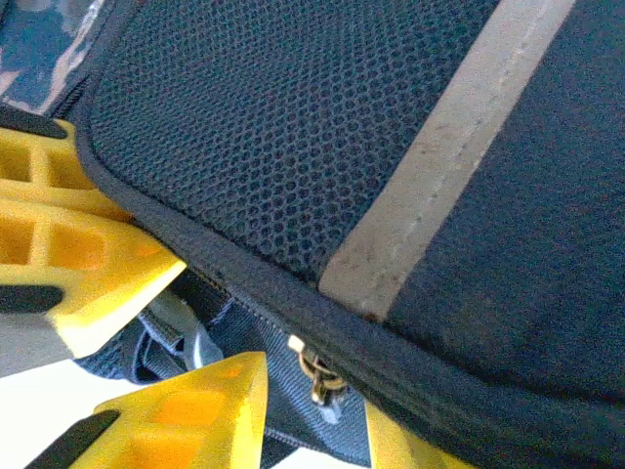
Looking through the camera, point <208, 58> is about 10.7 cm away.
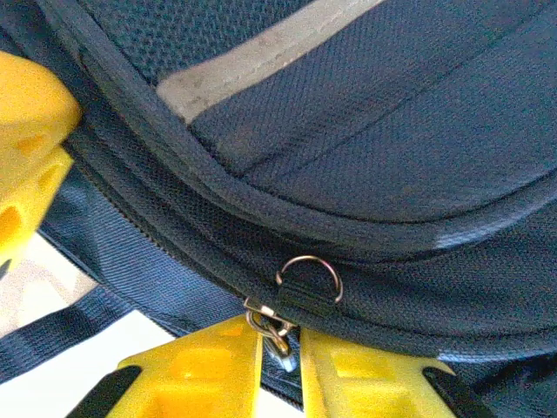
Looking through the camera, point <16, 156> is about 6.2 cm away.
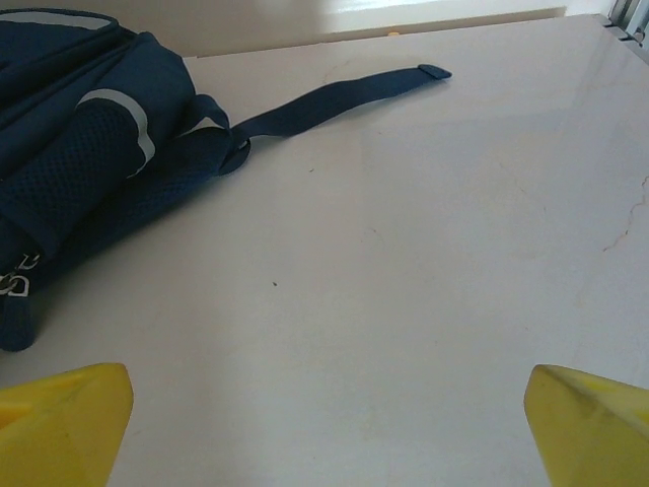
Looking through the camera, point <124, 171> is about 21.3 cm away.
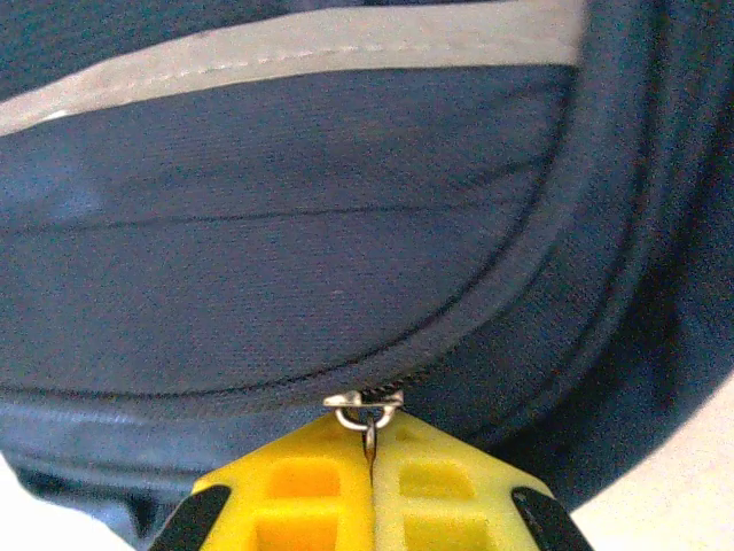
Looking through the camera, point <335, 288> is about 8.2 cm away.
